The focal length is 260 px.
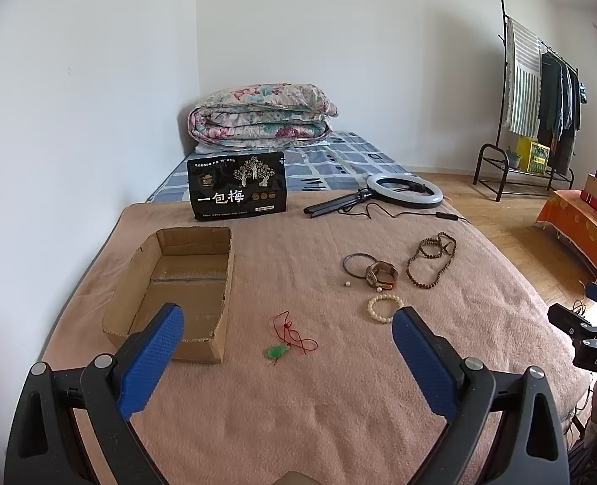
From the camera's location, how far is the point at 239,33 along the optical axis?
1.241 m

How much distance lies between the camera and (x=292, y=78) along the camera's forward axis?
4.806 ft

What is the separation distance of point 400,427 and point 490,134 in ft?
8.344

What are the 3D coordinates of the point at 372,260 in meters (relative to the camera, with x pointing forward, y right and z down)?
(0.503, 0.146, 0.035)

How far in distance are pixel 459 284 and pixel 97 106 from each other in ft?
3.048

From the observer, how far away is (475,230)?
0.608 meters

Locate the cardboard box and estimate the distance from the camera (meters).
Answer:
(176, 289), 0.420 meters

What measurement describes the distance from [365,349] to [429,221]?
0.440 meters

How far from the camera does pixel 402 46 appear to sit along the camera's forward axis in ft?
4.490

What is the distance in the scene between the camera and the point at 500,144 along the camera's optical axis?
160.1cm

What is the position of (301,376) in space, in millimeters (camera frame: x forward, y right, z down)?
(305, 6, 172)

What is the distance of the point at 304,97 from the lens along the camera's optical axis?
1.114 metres

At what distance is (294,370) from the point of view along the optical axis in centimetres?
31.3

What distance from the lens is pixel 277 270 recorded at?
0.480 meters

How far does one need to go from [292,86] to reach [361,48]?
0.757 metres

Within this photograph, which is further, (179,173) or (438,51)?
(438,51)

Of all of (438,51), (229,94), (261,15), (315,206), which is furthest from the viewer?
(438,51)

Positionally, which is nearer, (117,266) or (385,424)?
(385,424)
